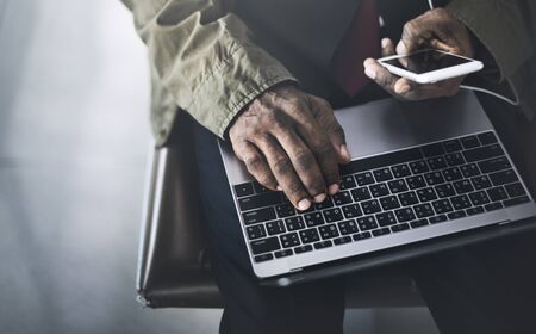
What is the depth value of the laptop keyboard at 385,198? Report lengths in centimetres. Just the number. 83.0
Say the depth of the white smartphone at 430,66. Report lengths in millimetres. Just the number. 834
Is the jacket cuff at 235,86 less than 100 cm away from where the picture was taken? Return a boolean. true
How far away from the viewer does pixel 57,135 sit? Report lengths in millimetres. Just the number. 1113
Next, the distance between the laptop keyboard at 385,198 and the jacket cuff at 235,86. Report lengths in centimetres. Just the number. 18.7
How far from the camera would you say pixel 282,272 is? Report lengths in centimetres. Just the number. 79.1
